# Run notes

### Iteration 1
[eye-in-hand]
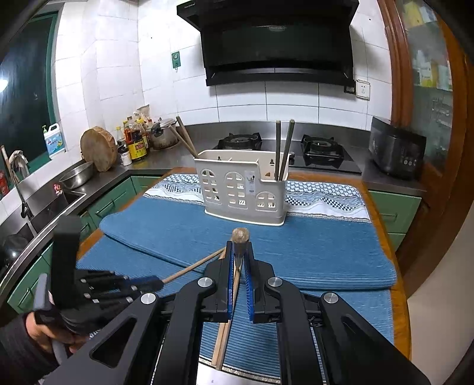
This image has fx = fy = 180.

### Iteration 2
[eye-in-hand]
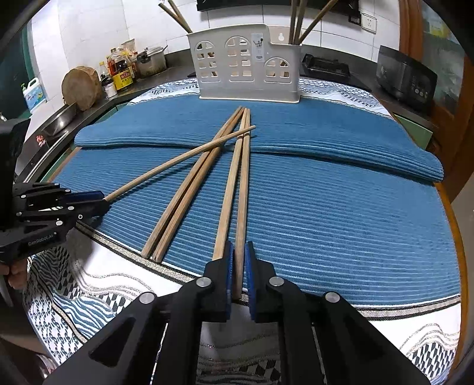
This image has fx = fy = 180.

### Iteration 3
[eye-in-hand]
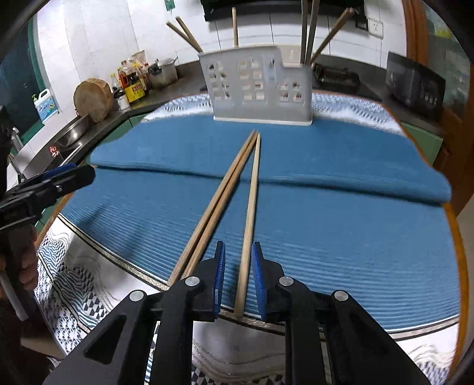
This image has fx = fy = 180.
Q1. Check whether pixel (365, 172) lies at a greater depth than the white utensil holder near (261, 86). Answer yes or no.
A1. no

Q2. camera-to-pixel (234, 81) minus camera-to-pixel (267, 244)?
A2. around 99 mm

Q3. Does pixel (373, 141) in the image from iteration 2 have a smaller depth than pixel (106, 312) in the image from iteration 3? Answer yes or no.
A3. no

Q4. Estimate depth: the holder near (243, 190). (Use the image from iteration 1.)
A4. around 358 mm

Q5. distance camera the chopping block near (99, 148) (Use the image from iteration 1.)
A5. around 854 mm

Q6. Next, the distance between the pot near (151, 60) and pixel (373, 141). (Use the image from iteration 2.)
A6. around 1190 mm

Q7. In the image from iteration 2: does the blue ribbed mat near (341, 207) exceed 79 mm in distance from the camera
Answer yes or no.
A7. yes

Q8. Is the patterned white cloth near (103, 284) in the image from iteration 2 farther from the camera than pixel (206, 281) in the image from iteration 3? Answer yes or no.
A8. yes

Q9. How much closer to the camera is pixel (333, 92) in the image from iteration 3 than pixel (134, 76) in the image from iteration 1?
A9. 519 mm

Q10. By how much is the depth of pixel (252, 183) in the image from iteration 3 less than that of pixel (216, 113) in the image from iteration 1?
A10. 932 mm

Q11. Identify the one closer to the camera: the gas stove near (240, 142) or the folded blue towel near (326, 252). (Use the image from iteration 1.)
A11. the folded blue towel

